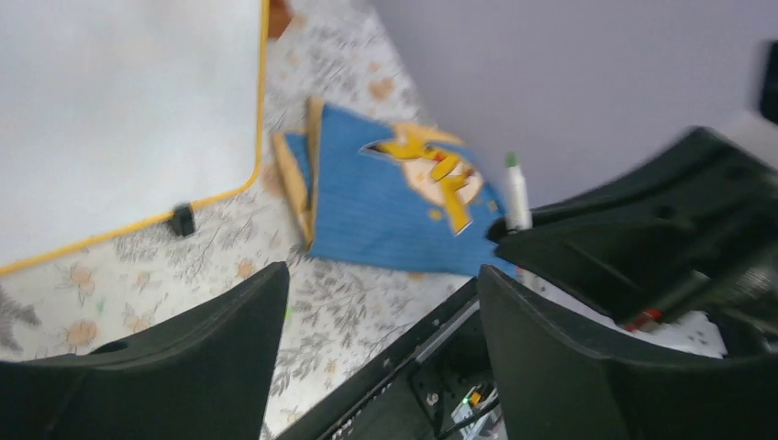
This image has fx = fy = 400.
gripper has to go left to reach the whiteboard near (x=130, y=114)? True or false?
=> True.
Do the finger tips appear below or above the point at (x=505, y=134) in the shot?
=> Below.
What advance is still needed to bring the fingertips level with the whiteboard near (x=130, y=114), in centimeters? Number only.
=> 14.9
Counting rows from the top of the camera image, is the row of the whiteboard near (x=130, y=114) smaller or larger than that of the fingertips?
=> Smaller.
